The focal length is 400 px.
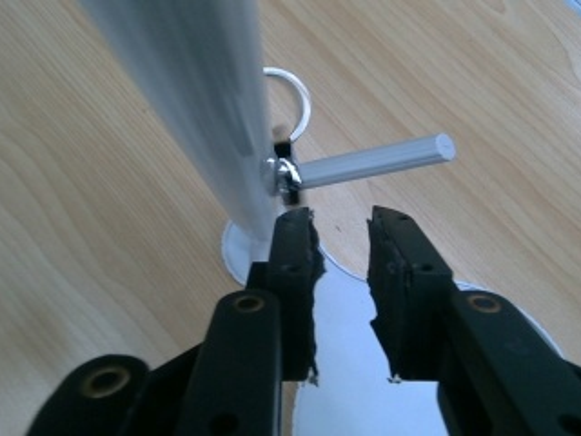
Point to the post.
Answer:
[198,100]

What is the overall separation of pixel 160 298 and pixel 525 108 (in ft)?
0.926

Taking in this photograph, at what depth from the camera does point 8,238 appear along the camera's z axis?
264 millimetres

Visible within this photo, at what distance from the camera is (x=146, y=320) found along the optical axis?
0.250 meters

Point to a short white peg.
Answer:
(373, 162)

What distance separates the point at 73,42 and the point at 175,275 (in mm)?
189

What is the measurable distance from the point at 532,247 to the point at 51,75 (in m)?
0.354

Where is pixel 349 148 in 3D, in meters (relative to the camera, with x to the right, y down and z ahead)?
(0.041, -0.048, 0.271)

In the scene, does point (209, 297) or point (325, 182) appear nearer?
point (325, 182)

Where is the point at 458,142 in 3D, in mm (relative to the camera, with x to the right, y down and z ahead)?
(117, -53, 270)

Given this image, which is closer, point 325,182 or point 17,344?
point 325,182

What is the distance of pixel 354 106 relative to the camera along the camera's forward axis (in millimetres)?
277

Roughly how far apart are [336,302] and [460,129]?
0.488ft

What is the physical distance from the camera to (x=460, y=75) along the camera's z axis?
280mm

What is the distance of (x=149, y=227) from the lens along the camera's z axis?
26.2cm

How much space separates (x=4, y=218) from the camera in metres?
0.267

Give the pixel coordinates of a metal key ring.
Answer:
(293, 95)

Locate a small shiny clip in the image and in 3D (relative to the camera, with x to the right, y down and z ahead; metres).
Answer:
[284, 177], at (-0.001, -0.010, 0.100)

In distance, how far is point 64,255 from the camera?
26.1 cm

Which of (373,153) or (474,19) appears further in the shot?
(474,19)

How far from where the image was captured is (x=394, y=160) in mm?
100
